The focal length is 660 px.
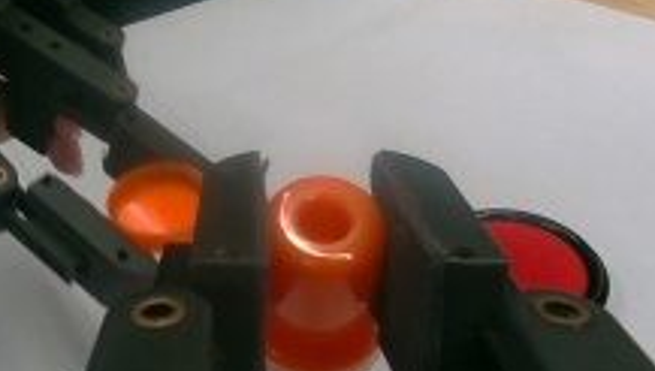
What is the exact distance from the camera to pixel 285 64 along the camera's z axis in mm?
441

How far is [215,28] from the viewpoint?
0.50 metres

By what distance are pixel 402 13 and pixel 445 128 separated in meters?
0.16

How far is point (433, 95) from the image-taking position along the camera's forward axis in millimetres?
393

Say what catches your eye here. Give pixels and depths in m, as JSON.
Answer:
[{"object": "round orange cap", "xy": [155, 206], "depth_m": 0.163}, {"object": "black round case", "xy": [541, 254], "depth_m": 0.260}]

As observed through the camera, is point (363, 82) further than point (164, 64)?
No

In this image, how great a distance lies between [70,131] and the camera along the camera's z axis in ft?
0.66

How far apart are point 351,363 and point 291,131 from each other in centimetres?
28.7

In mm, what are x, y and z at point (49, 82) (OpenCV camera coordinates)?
(-81, -30, 184)

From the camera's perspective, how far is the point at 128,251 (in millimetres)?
152

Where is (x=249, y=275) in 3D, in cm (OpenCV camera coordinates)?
(-0.8, 1.0, 6.9)

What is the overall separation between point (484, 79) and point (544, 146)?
76 millimetres

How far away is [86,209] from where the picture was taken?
15.3 centimetres

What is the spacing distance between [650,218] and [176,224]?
21.8cm

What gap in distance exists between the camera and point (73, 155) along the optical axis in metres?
0.21

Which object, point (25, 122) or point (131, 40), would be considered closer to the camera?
point (25, 122)

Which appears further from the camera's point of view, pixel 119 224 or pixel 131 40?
pixel 131 40

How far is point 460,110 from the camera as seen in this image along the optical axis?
0.38 m
